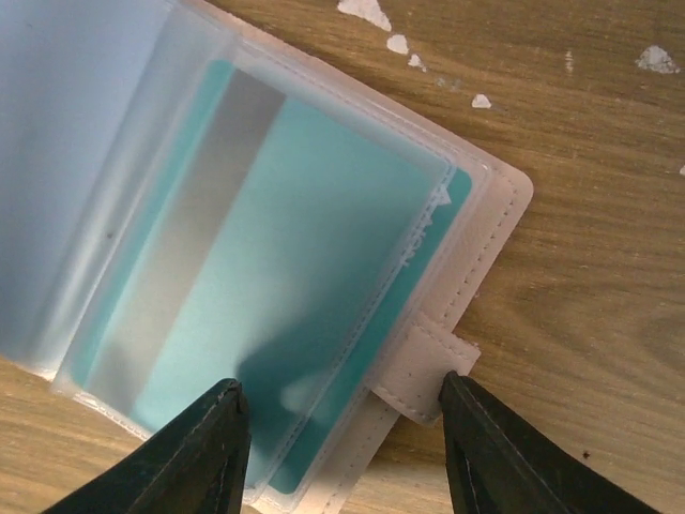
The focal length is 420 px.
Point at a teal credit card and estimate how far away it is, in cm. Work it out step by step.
Position in the image: (310, 268)
Opposite edges: (140, 207), (381, 343)
Size in the image = sqrt((381 - 140)^2 + (343 - 207)^2) = 277 px
Physical size: about 6.5 cm
Distance = focal length * physical size / size in the image = 420 * 6.5 / 277 = 9.9 cm
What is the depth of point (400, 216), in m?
0.09
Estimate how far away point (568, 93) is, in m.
0.09
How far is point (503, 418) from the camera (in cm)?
7.1
